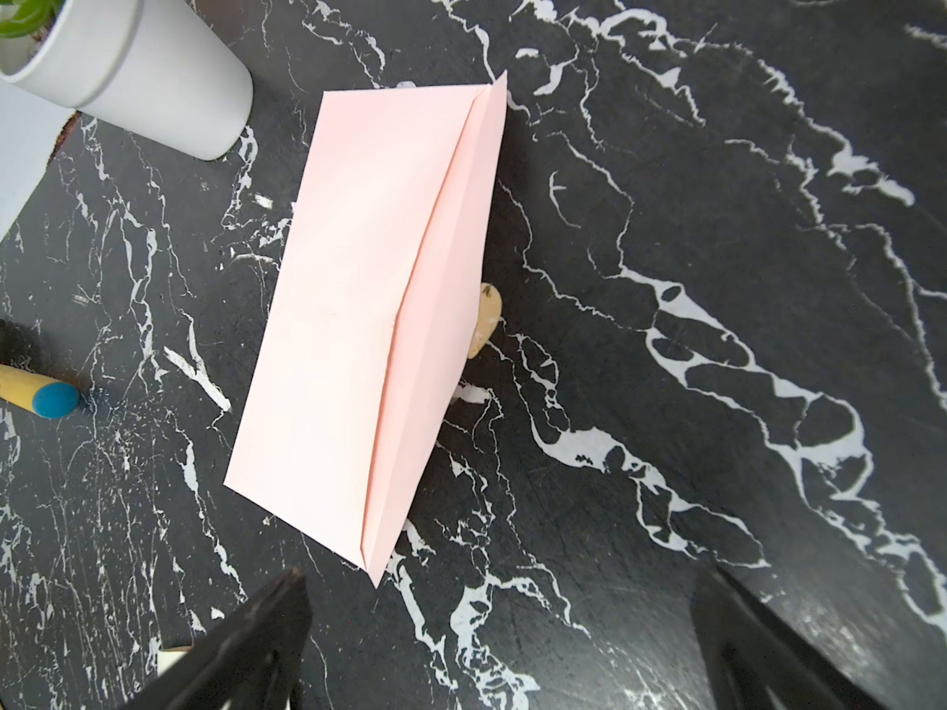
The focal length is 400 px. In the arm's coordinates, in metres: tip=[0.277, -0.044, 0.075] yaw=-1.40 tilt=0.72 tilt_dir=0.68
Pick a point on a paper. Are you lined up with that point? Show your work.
Paper: at (371, 323)
Going straight down, the gripper lands at: (571, 524)
Gap right in the image ≈ -0.099 m
Gap up in the image ≈ 0.082 m
Image right, in the arm's axes = (cos(yaw), sin(yaw)) = (cos(-1.40), sin(-1.40)) = (0.170, -0.985)
Image up, in the arm's axes = (-sin(yaw), cos(yaw)) = (0.985, 0.170)
Move = gap right · image right + gap up · image up = -0.099 · (0.170, -0.985) + 0.082 · (0.985, 0.170) = (0.064, 0.111) m
New position = tip + move = (0.277, -0.044) + (0.064, 0.111) = (0.341, 0.067) m
Length of the move = √(0.064² + 0.111²) = 0.128 m
Lined up (within 0.02 m)? 0.128 ≥ 0.02, so no
